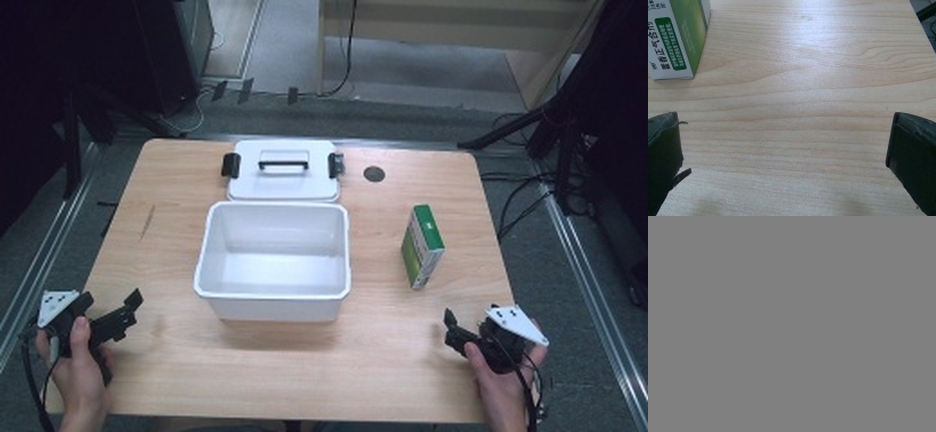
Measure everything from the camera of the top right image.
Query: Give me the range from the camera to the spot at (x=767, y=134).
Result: 13.5 cm
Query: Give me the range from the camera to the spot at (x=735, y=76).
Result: 16.3 cm
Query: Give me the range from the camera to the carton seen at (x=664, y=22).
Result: 12.5 cm
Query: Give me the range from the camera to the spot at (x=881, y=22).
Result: 21.9 cm
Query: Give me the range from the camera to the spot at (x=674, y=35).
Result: 13.2 cm
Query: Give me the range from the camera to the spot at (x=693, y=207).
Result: 10.6 cm
